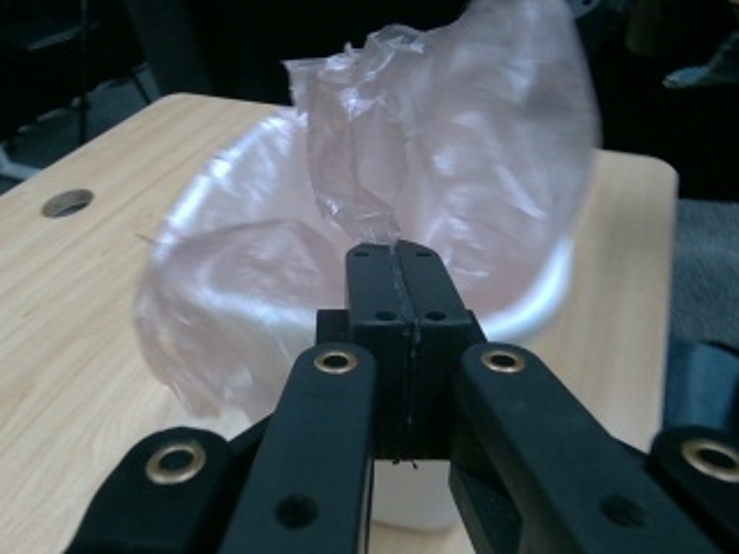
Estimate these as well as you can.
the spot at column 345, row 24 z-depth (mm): 1180
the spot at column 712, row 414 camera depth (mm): 327
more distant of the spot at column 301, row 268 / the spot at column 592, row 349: spot at column 592, row 349
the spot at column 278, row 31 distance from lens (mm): 1290
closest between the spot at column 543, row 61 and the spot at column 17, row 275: spot at column 543, row 61
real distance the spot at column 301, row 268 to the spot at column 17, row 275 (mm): 351
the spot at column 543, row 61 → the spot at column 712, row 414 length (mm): 278
